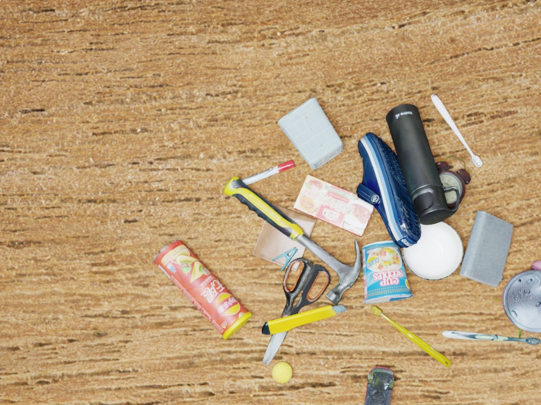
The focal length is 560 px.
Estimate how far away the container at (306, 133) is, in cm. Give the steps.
Edge pixels: (295, 108), (330, 160)
Actual size parallel to the image plane ≈ 12.6 cm
Apparent size = √((330 − 295)² + (160 − 108)²) = 63 px
Distance from the camera = focal length × actual size ÷ apparent size = 560 × 12.6 ÷ 63 = 112.0 cm
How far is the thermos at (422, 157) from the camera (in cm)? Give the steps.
Edge pixels: (397, 105), (438, 221)
Actual size parallel to the image plane ≈ 23.8 cm
Apparent size = √((438 − 397)² + (221 − 105)²) = 123 px
Distance from the camera = focal length × actual size ÷ apparent size = 560 × 23.8 ÷ 123 = 108.4 cm
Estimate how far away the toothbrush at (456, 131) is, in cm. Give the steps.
Edge pixels: (431, 94), (480, 166)
Actual size parallel to the image plane ≈ 17.8 cm
Apparent size = √((480 − 431)² + (166 − 94)²) = 87 px
Distance from the camera = focal length × actual size ÷ apparent size = 560 × 17.8 ÷ 87 = 114.6 cm
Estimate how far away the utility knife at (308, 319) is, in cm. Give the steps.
Edge pixels: (261, 330), (345, 308)
Actual size parallel to the image plane ≈ 17.2 cm
Apparent size = √((345 − 261)² + (330 − 308)²) = 87 px
Distance from the camera = focal length × actual size ÷ apparent size = 560 × 17.2 ÷ 87 = 110.7 cm
